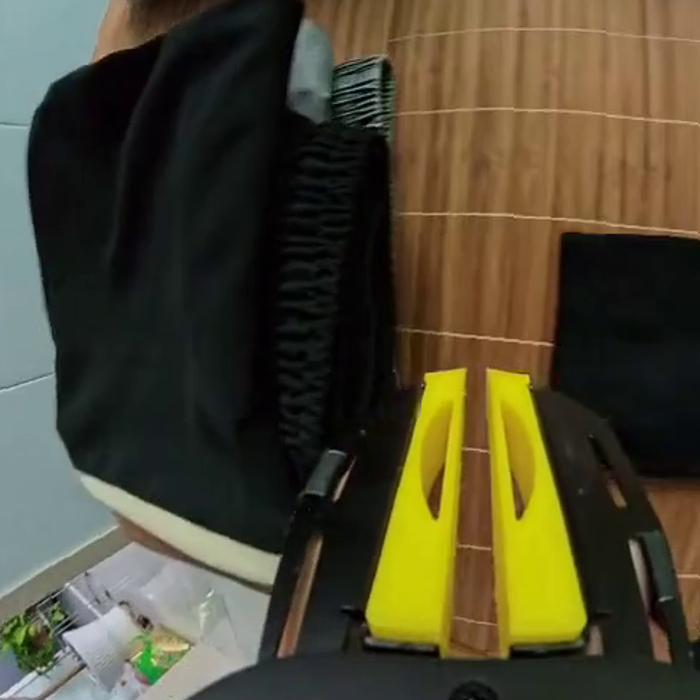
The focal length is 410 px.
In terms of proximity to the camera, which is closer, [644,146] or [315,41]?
[644,146]

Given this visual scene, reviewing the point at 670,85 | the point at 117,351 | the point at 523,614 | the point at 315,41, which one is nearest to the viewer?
the point at 523,614

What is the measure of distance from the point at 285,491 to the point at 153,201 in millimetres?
183

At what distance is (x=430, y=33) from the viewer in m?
0.23

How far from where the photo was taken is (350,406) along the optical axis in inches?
7.42

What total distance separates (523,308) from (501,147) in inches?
3.98

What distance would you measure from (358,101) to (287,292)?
0.14 metres

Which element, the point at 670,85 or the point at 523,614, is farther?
the point at 670,85

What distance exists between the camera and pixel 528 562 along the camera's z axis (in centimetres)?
6.2

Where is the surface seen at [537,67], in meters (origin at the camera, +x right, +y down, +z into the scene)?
(0.103, -0.182, 0.204)

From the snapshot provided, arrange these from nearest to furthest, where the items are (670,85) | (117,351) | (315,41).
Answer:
1. (670,85)
2. (315,41)
3. (117,351)

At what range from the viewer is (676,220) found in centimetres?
17.5

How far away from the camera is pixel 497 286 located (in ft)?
0.76

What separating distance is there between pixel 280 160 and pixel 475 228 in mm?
121

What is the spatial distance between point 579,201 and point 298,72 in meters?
0.19

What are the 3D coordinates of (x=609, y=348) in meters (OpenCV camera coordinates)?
(0.148, -0.003, 0.201)

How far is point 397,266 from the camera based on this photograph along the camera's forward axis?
263 mm

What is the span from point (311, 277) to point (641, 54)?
0.789 ft

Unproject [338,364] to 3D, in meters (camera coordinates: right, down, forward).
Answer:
(-0.005, 0.006, 0.182)

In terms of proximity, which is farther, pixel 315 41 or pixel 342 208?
pixel 315 41

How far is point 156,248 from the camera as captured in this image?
9.62 inches

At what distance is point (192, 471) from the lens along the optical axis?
24.4 centimetres

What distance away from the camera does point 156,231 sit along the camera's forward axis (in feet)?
0.79
